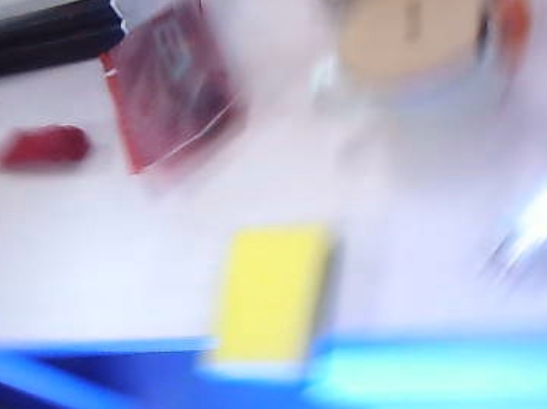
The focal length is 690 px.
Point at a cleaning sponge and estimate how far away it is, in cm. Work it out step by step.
Position in the image: (268, 298)
Endpoints: (254, 379), (288, 225)
Apparent size = sqrt((288 - 254)**2 + (379 - 225)**2) = 158 px
True size ~ 10.3 cm
Distance from the camera = focal length * true size / apparent size = 690 * 10.3 / 158 = 45.0 cm
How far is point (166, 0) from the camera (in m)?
0.73
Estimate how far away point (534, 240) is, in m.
0.38
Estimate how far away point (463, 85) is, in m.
0.42
